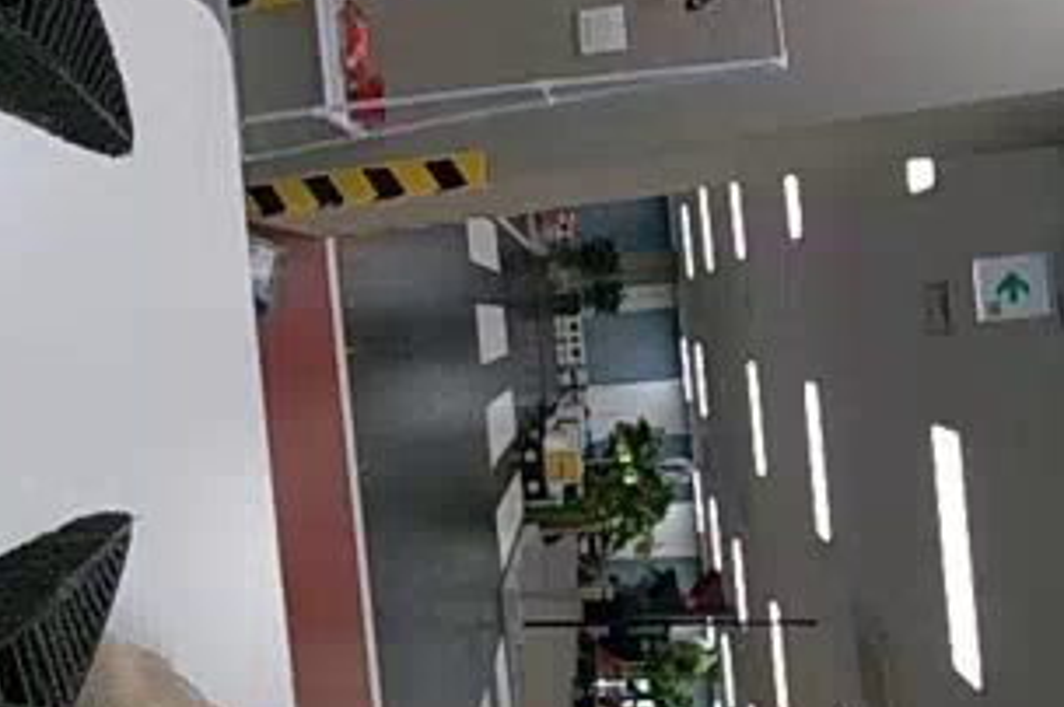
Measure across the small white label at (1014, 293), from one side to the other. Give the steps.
True size ~ 22.7 cm
Edge pixels: (1011, 256), (1017, 318)
Size in pixels = sqrt((1017 - 1011)**2 + (318 - 256)**2) = 62 px
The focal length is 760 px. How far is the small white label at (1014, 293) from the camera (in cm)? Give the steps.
Depth = focal length * true size / size in pixels = 760 * 22.7 / 62 = 278.3 cm
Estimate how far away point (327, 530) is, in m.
2.907
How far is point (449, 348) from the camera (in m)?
5.579
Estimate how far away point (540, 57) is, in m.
2.143
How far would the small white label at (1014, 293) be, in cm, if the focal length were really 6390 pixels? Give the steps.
Depth = focal length * true size / size in pixels = 6390 * 22.7 / 62 = 2339.6 cm
